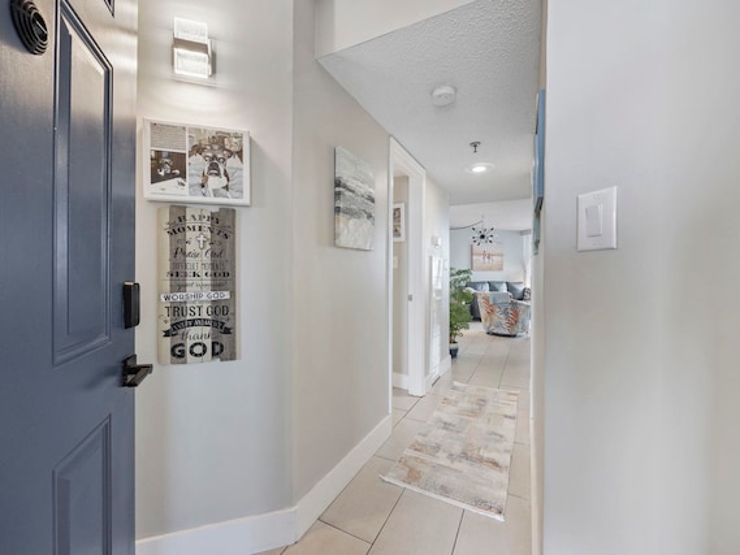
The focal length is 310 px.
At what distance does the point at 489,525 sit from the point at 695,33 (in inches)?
73.9

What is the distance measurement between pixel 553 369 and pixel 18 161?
1.09 meters

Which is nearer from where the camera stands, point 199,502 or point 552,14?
point 552,14

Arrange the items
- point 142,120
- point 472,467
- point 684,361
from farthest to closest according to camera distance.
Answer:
point 472,467 > point 142,120 > point 684,361

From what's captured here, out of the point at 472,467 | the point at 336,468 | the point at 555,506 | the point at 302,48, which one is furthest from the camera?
the point at 472,467

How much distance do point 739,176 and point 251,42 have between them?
155 cm

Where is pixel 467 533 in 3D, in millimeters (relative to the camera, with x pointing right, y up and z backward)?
(446, -1195, -1482)

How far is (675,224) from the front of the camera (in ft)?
1.88

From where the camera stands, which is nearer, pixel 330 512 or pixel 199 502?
pixel 199 502

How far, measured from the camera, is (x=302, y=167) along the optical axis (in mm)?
1409

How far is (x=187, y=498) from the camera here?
121 cm

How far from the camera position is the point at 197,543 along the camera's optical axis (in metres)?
1.21

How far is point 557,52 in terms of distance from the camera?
77 cm

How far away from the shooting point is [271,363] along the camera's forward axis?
1.33 meters

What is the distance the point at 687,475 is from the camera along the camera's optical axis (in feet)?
1.78

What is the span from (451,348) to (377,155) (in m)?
3.18

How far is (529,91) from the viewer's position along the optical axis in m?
1.79

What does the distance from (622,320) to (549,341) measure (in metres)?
0.17

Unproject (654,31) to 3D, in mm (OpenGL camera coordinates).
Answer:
(515, 448, -599)

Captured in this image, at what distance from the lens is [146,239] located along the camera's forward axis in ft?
3.75

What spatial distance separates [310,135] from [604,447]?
150cm

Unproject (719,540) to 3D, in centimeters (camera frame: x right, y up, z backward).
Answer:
(53, -40, -51)

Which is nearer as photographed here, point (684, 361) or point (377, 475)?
point (684, 361)
